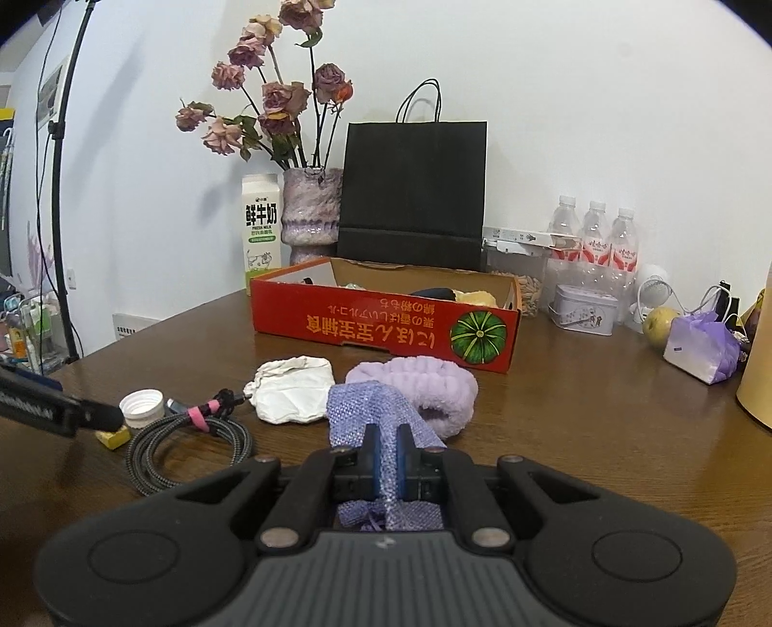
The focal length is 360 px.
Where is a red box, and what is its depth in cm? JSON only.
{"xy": [386, 324], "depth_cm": 38.5}
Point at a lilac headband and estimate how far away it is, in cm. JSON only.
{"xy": [425, 385], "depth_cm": 22.8}
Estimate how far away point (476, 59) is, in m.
0.523
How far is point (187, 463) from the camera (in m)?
0.206
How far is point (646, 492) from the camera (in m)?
0.187
